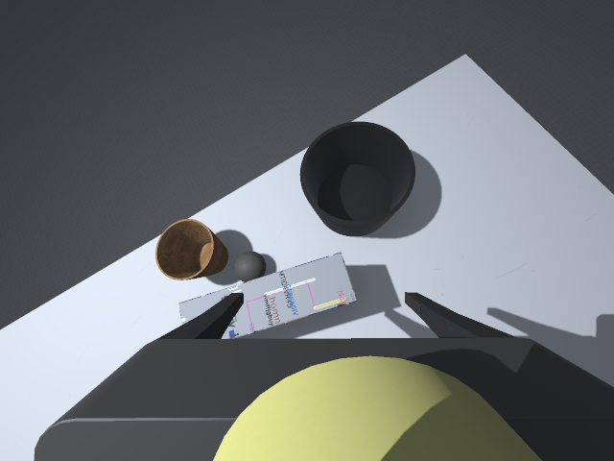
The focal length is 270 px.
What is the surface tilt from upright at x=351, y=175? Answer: 90°
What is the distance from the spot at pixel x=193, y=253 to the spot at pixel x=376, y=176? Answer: 10.5 inches
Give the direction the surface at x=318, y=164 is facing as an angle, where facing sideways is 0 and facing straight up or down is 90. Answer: 5°
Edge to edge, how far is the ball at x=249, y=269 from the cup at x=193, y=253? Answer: 0.6 inches
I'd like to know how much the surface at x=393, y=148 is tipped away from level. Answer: 85°
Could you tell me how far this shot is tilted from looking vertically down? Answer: 17°
